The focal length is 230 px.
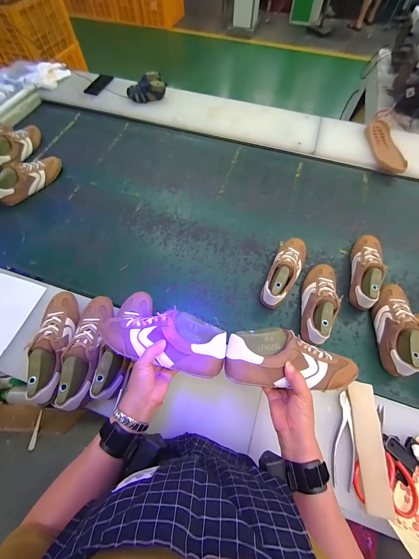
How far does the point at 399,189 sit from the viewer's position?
911mm

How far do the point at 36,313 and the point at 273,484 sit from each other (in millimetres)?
686

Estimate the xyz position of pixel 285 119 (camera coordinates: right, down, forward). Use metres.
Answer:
(0.333, -0.702, 1.013)

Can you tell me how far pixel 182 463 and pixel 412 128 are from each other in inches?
59.18

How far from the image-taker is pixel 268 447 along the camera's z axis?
48.5 centimetres

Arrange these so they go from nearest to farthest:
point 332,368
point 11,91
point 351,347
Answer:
point 332,368 < point 351,347 < point 11,91

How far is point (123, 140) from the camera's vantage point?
3.413 feet

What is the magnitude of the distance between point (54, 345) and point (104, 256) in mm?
339

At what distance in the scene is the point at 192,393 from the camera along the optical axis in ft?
1.91

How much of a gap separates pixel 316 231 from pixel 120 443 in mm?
803

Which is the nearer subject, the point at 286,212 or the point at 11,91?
the point at 286,212

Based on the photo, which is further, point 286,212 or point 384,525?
point 286,212

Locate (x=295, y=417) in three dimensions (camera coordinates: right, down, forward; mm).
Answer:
(134, 215, 359)

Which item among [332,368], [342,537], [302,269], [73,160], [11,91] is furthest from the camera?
[11,91]

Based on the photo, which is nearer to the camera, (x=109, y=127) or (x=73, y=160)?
(x=73, y=160)

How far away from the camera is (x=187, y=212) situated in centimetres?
85.1

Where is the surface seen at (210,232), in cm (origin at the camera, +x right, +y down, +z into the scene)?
(0.4, -16.7, 81.6)

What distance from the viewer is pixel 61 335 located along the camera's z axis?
0.55 metres

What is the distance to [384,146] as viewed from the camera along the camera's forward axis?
0.95 m

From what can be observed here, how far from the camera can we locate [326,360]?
42.8 cm

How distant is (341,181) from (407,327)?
23.59 inches

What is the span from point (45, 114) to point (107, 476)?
4.842ft

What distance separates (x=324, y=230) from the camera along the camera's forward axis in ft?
2.65
